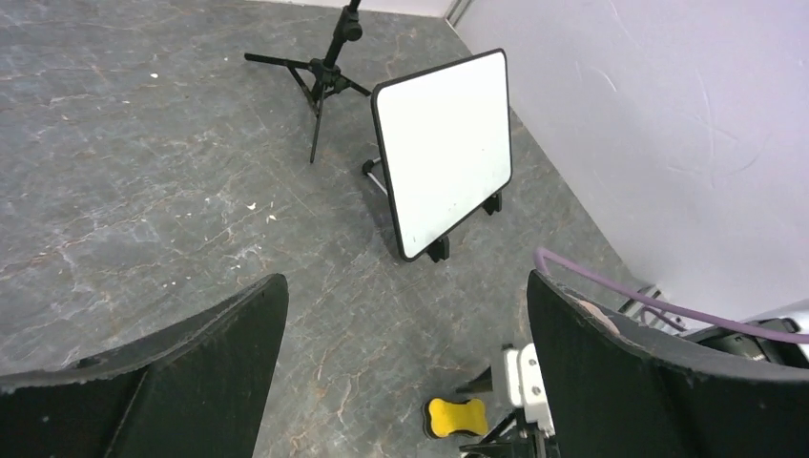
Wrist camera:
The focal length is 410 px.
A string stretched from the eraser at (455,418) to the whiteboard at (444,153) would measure 308 millimeters.
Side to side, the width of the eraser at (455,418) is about 30 millimeters.
